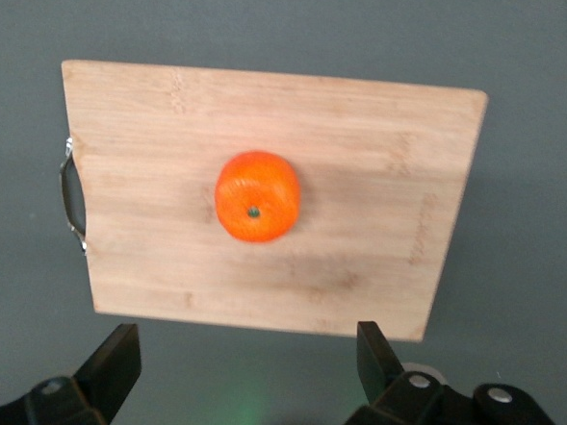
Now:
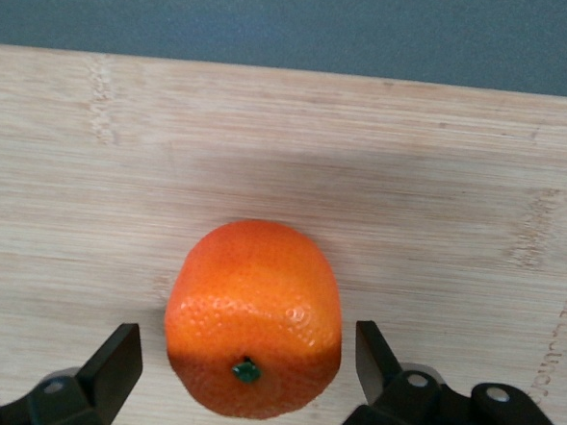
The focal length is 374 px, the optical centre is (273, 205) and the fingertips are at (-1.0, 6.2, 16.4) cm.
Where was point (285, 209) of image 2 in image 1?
[271, 145]
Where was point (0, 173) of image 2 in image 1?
[120, 130]
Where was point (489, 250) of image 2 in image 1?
[380, 166]
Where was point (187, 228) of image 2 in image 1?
[219, 157]
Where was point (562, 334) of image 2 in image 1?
[425, 214]
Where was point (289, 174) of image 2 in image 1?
[273, 127]
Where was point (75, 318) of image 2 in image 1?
[155, 215]
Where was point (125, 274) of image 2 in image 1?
[185, 186]
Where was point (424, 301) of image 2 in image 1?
[347, 196]
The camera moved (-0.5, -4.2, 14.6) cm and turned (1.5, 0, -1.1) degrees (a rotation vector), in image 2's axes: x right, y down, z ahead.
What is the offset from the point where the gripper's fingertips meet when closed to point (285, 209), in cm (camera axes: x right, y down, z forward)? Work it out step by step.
In image 1: (271, 145)
Lens distortion: small
Corrected for the turn = (271, 145) rotated by (-1.5, 0, 1.1) degrees = (272, 155)
Disparity in y = 155 − 209 = -54 px
Pixels from centre = 155 − 205 = -50 px
Depth = (focal length × move down − pixels from centre × move ahead) ÷ disparity = (374 × (-4.2) − (-50) × 14.6) ÷ (-54) = (-1570.8 − (-730)) ÷ (-54) = -840.8 ÷ (-54) = 15.6 cm
Right of the camera = (x − centre x) × depth ÷ focal length = (285 − 273) × 15.6 ÷ 374 = 0.5 cm
Down from the camera = (y − centre y) × depth ÷ focal length = (209 − 205) × 15.6 ÷ 374 = 0.2 cm
From the fingertips = (right, down, depth) − fingertips = (0.5, 0.2, 15.6) − (-1.0, 6.2, 16.4) = (1.5, -6.0, -0.8) cm
Would the fingertips close on that exact spot? no
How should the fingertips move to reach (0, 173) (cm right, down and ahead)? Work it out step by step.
In image 1: (120, 130)
Lens distortion: small
Corrected for the turn = (120, 130) rotated by (-1.5, 0, 1.1) degrees = (122, 137)
Disparity in x = 122 − 0 = 122 px
Pixels from centre = 122 − 273 = -151 px
Depth = (focal length × move right − pixels from centre × move ahead) ÷ disparity = (374 × (-0.5) − (-151) × 14.6) ÷ 122 = (-187 − (-2204.6)) ÷ 122 = 2017.6 ÷ 122 = 16.5 cm
Right of the camera ≈ -12.2 cm
Down from the camera ≈ -1.4 cm
From the fingertips = (right, down, depth) − fingertips = (-12.2, -1.4, 16.5) − (-1.0, 6.2, 16.4) = (-11.2, -7.6, 0.1) cm
Would the fingertips close on that exact spot? no
